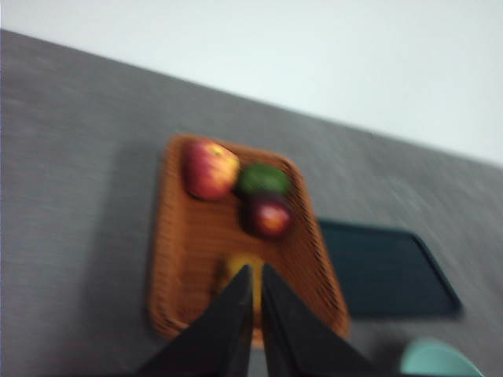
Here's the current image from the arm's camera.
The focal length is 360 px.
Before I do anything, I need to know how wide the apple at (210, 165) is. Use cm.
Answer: Roughly 7.1 cm.
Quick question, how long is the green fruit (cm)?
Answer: It measures roughly 7.0 cm.
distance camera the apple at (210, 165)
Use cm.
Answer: 44.4 cm.
